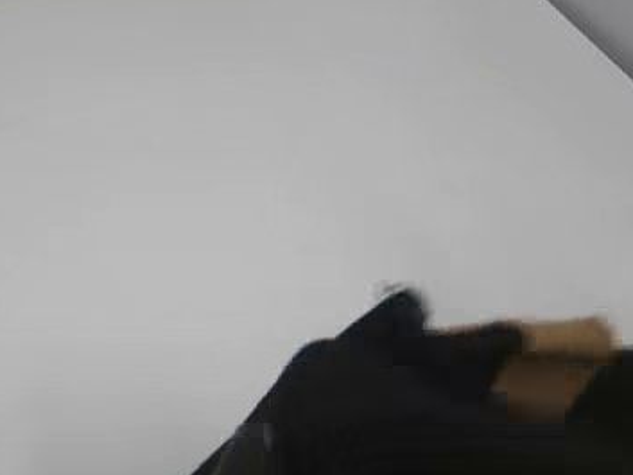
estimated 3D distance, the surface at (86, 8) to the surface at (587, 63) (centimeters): 50
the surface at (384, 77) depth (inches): 28
